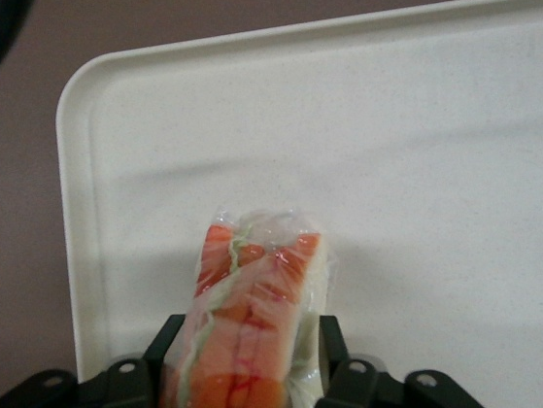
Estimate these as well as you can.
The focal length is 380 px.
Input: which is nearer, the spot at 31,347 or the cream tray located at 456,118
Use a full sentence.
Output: Comparing how far the spot at 31,347 and the cream tray located at 456,118 are from the camera, the nearer is the cream tray located at 456,118.
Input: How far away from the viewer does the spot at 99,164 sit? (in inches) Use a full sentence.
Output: The camera depth at the spot at 99,164 is 8.1 in.
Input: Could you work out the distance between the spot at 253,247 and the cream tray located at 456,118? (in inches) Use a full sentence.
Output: Measured in 3D, the distance from the spot at 253,247 to the cream tray located at 456,118 is 4.4 in.
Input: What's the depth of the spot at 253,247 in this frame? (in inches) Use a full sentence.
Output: Along the camera's viewing axis, the spot at 253,247 is 6.7 in out.
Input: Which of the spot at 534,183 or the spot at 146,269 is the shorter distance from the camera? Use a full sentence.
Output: Between the spot at 534,183 and the spot at 146,269, the one that comes first in depth is the spot at 534,183.
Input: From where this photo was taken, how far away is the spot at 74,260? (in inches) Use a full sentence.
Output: The camera sees the spot at 74,260 at a depth of 7.8 in.
